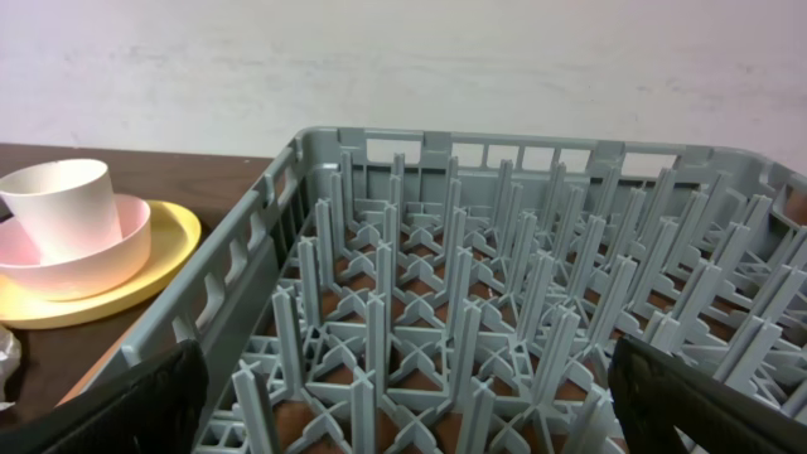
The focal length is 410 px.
### moving the yellow plate located at (29,313) right: does that increase its distance from the gripper?
A) No B) Yes
A)

### Please indicate whether the pale pink bowl located at (80,278) is to the right or left of the gripper jaws in the image.
A) right B) left
B)

### Please determine whether the small white cup located at (57,194) exceeds 0.66 metres in straight-line distance from the gripper's fingertips.
A) No B) Yes
A)

### If the gripper were moved 0.4 metres forward, would its fingertips pass beyond the yellow plate located at (29,313)?
A) No B) Yes
B)

### For reaching the small white cup located at (57,194), does the yellow plate located at (29,313) go up or down in the picture?
A) down B) up
B)

